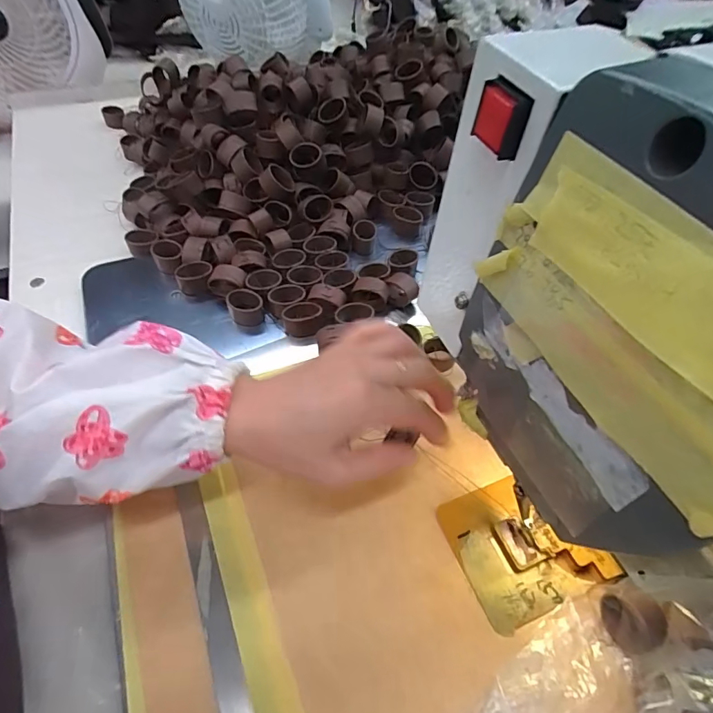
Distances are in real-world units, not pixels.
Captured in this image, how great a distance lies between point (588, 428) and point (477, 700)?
0.610 feet

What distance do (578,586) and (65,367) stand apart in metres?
0.319

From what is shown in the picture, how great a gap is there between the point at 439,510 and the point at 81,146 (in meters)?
0.624

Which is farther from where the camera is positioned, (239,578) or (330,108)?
(330,108)

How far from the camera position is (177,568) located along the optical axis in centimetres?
26.9

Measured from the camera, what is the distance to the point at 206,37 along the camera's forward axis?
72.5 cm

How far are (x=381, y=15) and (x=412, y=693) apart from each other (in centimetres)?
128.9

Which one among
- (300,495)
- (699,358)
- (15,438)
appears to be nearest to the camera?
(699,358)

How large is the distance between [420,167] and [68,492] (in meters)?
0.429

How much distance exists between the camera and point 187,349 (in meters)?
0.248

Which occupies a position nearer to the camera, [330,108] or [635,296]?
[635,296]

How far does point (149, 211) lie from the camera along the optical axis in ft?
1.455

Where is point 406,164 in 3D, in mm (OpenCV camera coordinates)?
(57, -219, 509)

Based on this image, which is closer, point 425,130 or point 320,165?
point 320,165

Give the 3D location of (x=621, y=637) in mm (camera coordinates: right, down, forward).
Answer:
(148, 157, 249)

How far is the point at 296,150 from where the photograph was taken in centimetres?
43.2

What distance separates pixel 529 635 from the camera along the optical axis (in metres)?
0.256

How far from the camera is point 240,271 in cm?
39.0

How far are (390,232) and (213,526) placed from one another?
1.083 feet

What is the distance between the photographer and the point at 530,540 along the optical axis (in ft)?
0.923

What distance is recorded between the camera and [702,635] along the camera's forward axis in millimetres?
219

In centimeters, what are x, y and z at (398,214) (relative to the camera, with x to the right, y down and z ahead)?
(4.4, -14.8, 46.6)

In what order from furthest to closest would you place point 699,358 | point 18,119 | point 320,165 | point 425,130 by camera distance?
point 18,119
point 425,130
point 320,165
point 699,358
